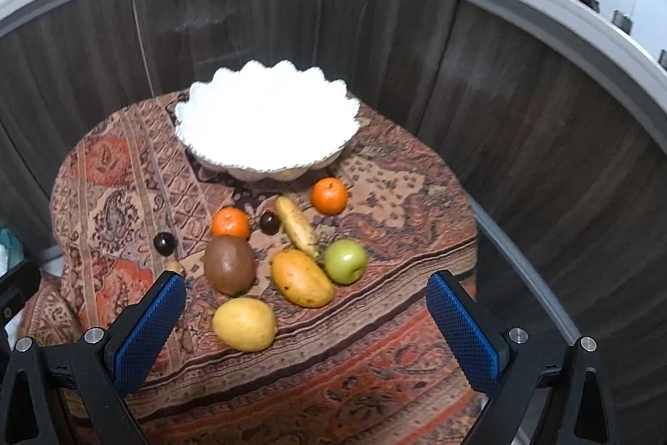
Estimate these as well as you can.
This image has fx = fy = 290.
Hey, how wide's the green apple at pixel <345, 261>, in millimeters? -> Looks like 49 millimeters.
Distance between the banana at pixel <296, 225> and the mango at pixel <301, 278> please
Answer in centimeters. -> Roughly 7.2 centimeters in a straight line.
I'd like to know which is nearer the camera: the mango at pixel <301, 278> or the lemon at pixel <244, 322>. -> The lemon, I think.
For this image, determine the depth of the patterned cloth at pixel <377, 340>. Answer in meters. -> 0.274 meters, roughly.
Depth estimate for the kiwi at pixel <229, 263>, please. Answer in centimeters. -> About 28.6 centimeters.
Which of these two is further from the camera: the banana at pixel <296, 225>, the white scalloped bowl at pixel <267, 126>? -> The white scalloped bowl, by depth.
